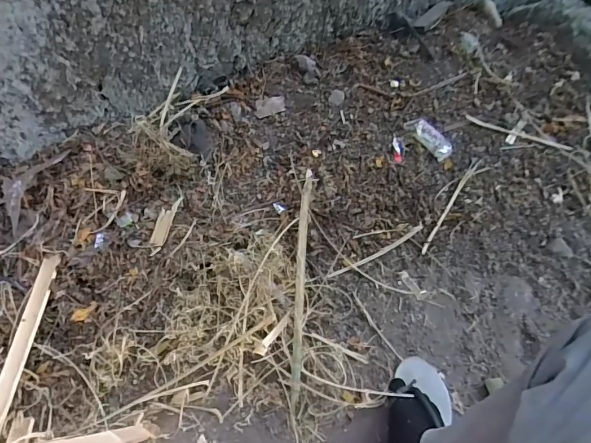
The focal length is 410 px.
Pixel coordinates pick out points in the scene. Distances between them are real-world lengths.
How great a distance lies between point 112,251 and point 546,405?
719 mm

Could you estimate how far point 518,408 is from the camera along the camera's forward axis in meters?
0.410

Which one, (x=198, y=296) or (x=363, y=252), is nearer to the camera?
(x=198, y=296)

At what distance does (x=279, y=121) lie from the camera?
39.63 inches

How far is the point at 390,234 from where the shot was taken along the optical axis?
0.952 m

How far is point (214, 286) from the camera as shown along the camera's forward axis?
78.9 cm

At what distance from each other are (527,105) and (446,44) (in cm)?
28.4

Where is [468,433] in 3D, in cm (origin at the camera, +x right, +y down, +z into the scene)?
(21.2, 26.2, 52.8)

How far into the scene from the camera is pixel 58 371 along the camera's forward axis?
71.0cm

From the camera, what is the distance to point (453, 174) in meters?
1.050

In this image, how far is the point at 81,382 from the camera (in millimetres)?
708

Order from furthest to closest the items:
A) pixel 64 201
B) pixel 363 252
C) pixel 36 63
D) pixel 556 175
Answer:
pixel 556 175
pixel 363 252
pixel 64 201
pixel 36 63

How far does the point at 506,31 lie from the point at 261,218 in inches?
40.36

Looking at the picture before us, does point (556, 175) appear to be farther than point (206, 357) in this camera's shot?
Yes

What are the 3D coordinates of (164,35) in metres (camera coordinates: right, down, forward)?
(-0.274, -0.389, 0.843)

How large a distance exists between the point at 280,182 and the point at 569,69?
38.09 inches

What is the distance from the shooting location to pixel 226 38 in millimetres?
957

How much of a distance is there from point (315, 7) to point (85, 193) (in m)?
0.718

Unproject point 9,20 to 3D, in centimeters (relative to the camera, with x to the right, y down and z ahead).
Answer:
(-47.0, -33.0, 64.4)

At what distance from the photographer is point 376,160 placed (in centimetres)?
101.5

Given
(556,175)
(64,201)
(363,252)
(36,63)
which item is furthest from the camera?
(556,175)

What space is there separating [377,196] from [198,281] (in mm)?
452

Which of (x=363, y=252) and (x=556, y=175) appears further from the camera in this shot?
(x=556, y=175)
